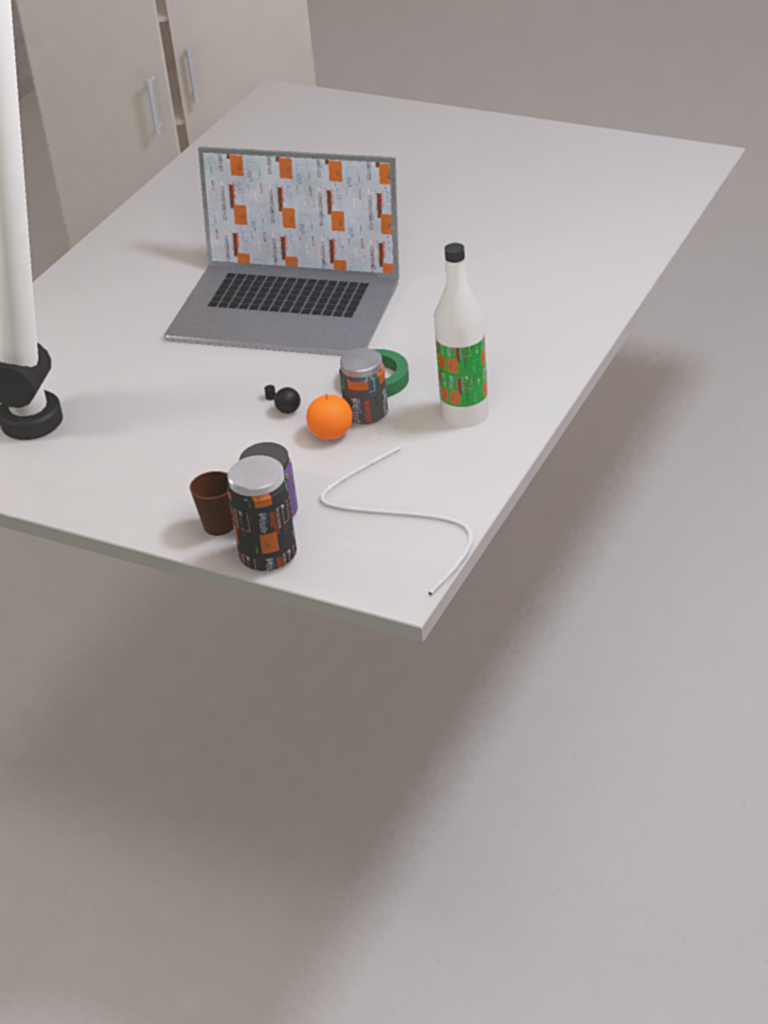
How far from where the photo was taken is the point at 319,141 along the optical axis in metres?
3.599

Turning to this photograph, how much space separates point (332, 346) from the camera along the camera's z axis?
298.5 centimetres

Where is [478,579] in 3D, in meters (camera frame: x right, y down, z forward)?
(0.190, 0.136, 3.594)

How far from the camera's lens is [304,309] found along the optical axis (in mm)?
3081

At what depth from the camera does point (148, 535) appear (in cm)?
264.8

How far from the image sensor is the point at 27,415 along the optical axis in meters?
2.856

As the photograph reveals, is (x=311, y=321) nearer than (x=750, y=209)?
Yes

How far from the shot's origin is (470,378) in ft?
8.987

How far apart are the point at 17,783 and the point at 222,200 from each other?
1.116 metres

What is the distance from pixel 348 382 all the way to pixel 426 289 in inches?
16.48

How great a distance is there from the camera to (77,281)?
324.2cm

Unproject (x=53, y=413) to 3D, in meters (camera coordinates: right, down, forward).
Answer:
(-0.529, -0.158, 2.861)

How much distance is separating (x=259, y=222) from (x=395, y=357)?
0.424 meters

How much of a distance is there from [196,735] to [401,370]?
33.70 inches

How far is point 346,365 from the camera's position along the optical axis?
2.770 meters

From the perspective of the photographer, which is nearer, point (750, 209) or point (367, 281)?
point (367, 281)

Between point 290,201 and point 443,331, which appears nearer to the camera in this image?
point 443,331
